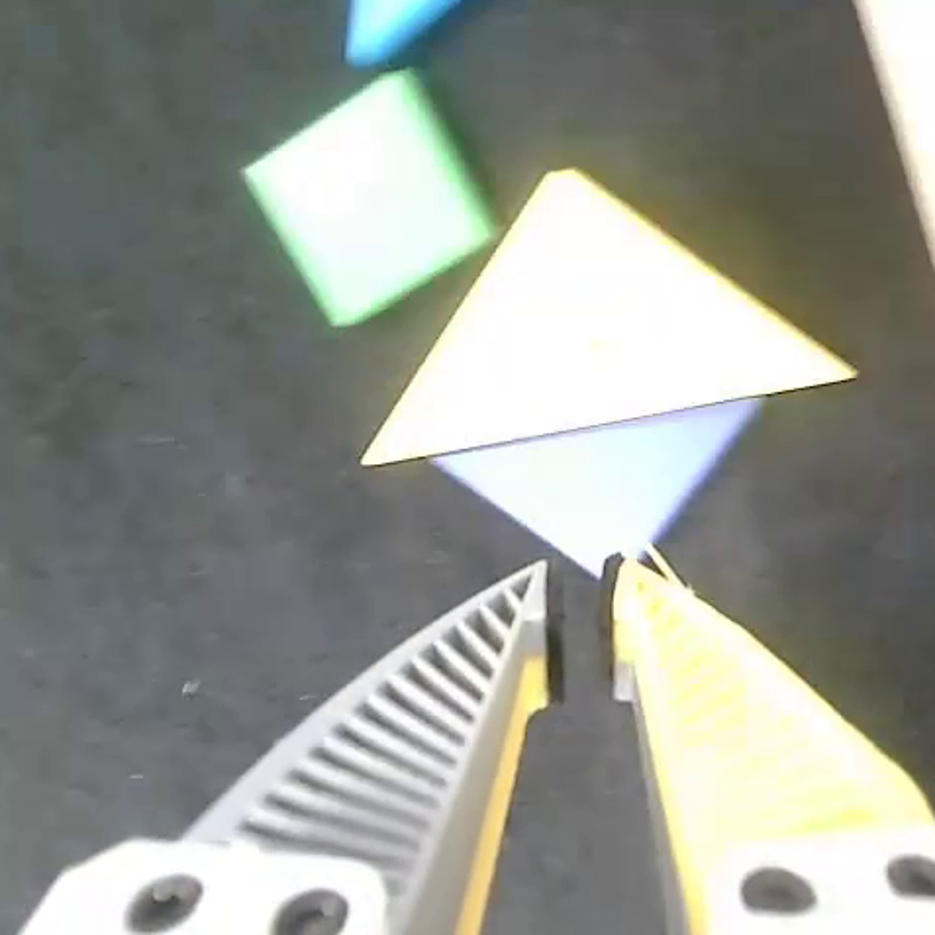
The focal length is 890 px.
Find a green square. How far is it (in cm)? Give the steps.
Position in the image: (369, 195)
Edges: (322, 117), (423, 283)
Size in the image = sqrt((423 - 322)^2 + (283 - 117)^2) = 194 px
True size ≈ 3.6 cm
Depth = focal length * true size / size in the image = 890 * 3.6 / 194 = 16.5 cm
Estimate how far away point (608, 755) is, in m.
0.203
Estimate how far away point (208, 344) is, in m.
0.193
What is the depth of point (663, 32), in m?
0.170
